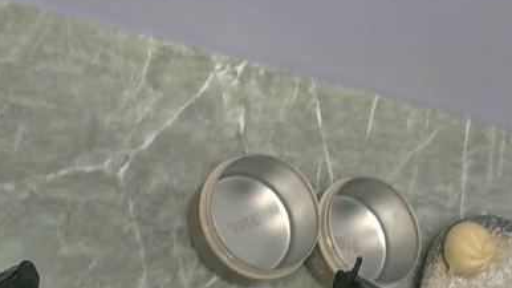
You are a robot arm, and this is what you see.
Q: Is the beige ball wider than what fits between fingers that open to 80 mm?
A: no
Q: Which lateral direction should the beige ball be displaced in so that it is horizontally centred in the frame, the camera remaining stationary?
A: left
